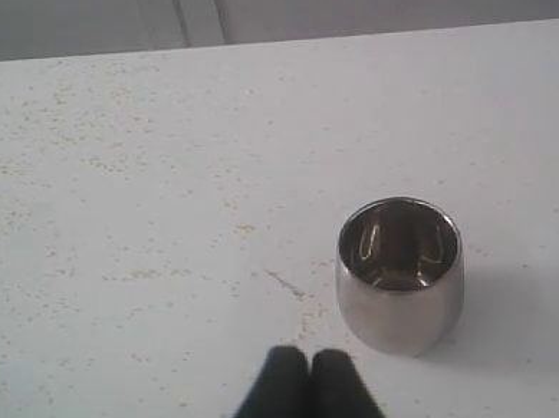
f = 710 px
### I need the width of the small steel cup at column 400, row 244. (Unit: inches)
~2.8 in

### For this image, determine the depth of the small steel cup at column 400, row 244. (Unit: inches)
~17.8 in

